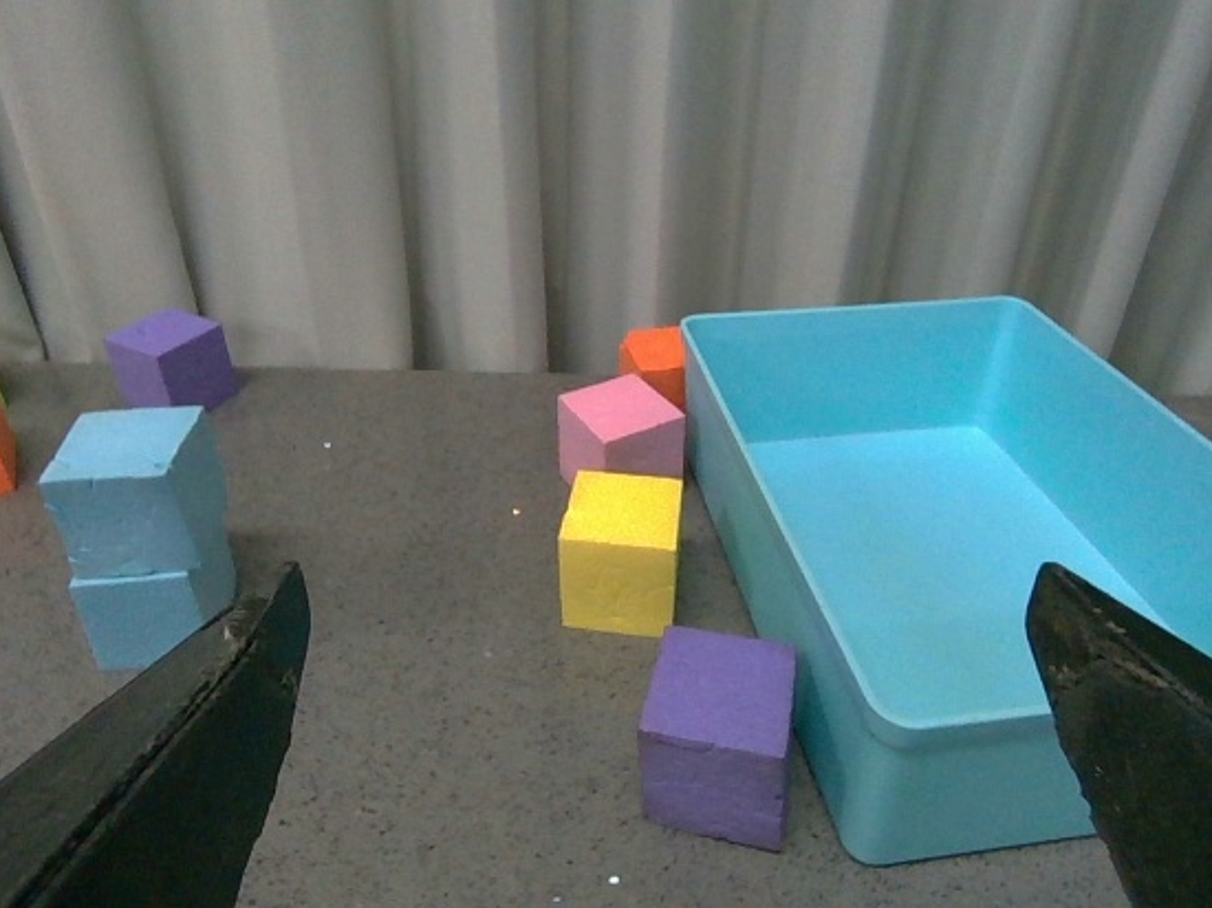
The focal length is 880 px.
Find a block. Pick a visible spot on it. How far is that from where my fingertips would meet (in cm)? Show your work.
Where the fingertips would meet: at (647, 587), depth ≈ 10.0 cm
Block: at (717, 715), depth ≈ 35.2 cm
Ahead = object depth - fingertip depth = 35.2 - 10.0 = 25.2 cm
Right of the fingertips ≈ 4.8 cm
Down from the fingertips ≈ 10.8 cm
Straight-line distance = sqrt(ahead^2 + right^2 + down^2) = sqrt(25.2^2 + 4.8^2 + 10.8^2) = 27.8 cm
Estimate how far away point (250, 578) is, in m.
0.510
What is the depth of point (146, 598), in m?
0.429
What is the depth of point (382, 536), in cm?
54.2
